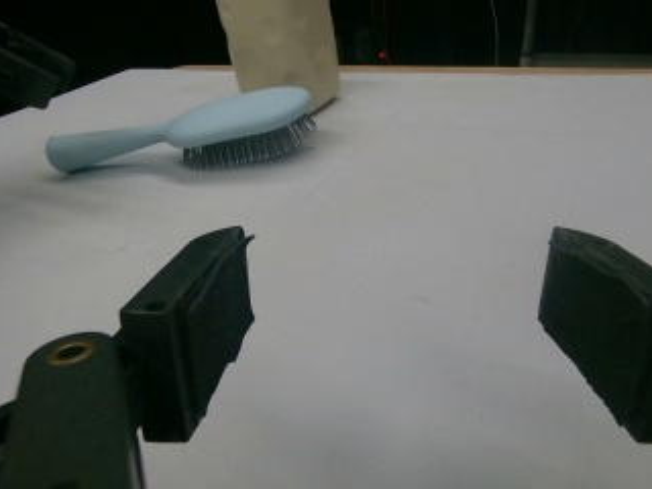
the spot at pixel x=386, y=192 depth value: 28.3 cm
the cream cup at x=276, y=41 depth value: 37.6 cm
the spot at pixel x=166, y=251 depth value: 26.6 cm
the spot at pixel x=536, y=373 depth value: 15.6 cm
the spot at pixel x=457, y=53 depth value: 177.5 cm
